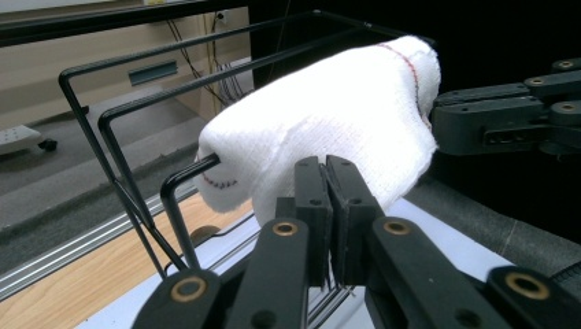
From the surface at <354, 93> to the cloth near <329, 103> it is 1.4 centimetres.
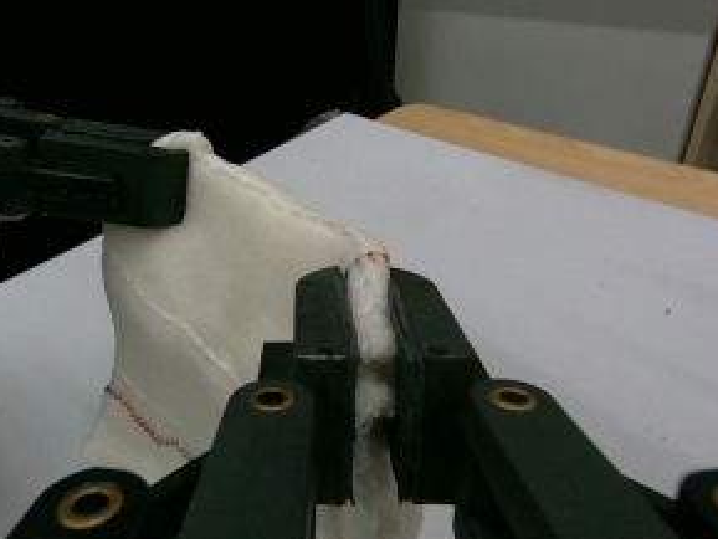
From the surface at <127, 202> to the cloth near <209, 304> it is 3.8 centimetres.
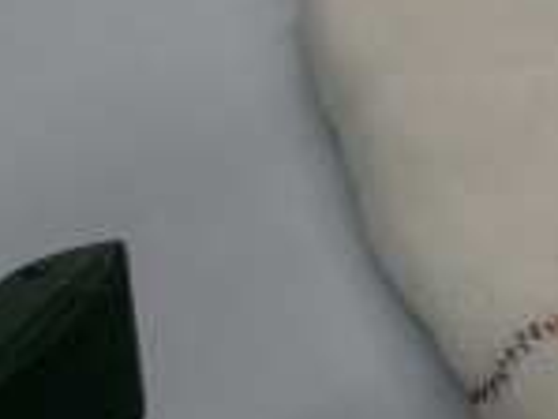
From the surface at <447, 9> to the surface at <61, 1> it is 9.2 centimetres.
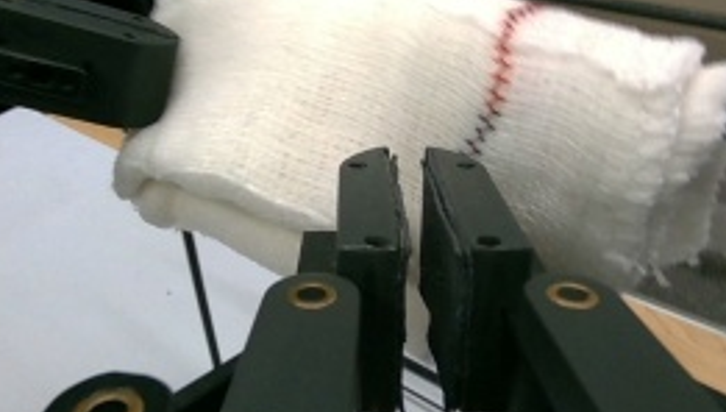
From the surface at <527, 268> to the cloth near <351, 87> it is 7.5 centimetres.
